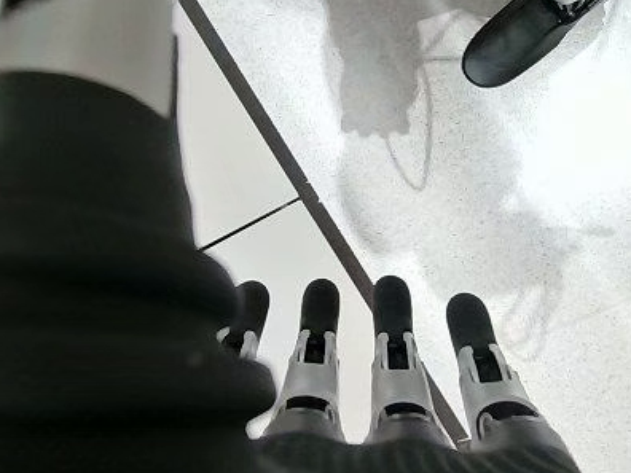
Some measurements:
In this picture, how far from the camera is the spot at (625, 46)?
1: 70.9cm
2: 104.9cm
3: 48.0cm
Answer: 3
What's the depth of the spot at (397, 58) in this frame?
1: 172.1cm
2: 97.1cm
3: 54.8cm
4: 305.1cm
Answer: 3
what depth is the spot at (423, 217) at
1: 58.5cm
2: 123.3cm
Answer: 1
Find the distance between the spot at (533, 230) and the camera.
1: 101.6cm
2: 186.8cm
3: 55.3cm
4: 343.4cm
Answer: 3
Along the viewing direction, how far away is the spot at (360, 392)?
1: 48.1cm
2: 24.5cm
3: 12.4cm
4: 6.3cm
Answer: 1
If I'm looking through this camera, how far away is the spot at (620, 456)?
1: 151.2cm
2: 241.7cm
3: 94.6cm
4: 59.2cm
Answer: 4
